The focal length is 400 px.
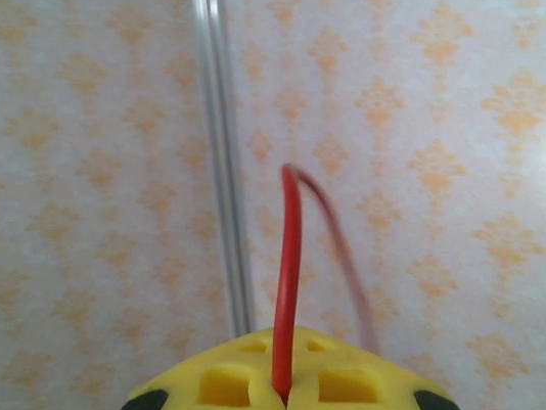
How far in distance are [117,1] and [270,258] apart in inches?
16.84

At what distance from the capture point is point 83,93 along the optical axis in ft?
1.713

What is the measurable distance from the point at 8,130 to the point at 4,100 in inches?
1.35

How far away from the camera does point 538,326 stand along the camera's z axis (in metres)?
0.347

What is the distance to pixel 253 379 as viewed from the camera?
7.3 centimetres

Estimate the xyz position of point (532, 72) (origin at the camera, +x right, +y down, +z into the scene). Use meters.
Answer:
(0.204, -0.105, 0.301)

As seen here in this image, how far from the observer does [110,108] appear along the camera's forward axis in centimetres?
54.6

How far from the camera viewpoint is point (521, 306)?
35.4cm

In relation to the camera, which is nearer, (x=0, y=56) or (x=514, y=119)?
(x=514, y=119)

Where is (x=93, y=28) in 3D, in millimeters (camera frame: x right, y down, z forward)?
(-231, -227, 514)

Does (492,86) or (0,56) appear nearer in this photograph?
(492,86)

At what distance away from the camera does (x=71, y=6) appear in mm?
495

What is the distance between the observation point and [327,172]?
1.659 feet

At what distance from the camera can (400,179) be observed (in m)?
0.424

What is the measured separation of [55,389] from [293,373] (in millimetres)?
631

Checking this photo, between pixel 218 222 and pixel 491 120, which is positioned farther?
pixel 218 222

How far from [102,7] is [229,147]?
25.5 centimetres
